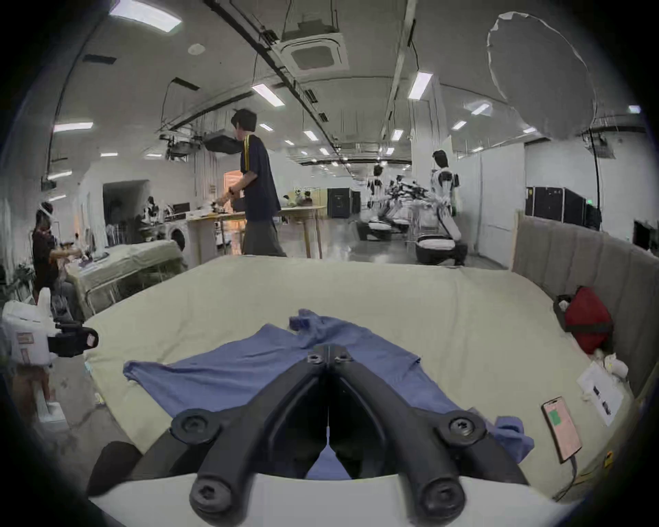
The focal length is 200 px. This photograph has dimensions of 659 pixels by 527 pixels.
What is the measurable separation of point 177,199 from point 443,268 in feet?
26.78

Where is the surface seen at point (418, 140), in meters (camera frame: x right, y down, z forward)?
(2.581, -3.585, 4.565)

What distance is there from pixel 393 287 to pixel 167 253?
2.05 meters

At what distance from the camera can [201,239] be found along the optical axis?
234.8 centimetres

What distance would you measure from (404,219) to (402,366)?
474.2 cm

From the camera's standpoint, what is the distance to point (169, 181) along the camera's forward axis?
16.721 ft

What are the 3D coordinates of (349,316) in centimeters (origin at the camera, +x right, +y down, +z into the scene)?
(6.1, 15.8, 57.1)

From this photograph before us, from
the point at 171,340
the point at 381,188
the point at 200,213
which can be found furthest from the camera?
the point at 381,188

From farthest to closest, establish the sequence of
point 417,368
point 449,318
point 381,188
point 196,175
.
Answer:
point 196,175
point 381,188
point 449,318
point 417,368

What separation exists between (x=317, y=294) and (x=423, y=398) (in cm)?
51.6

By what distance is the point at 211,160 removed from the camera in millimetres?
6151

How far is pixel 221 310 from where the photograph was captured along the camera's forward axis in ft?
1.96

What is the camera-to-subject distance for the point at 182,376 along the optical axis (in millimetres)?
291

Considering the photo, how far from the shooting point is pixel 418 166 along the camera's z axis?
15.762 ft

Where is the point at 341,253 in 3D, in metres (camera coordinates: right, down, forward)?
(0.192, -0.178, 3.154)

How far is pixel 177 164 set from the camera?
532.6 cm

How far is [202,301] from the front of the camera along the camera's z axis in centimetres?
65.0

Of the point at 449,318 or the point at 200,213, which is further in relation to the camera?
the point at 200,213

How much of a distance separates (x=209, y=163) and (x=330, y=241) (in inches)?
246.33

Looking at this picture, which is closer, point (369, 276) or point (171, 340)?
point (171, 340)

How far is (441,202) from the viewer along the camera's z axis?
2.01 meters

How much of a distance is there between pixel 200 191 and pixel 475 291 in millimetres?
8413

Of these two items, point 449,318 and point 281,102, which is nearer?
point 449,318
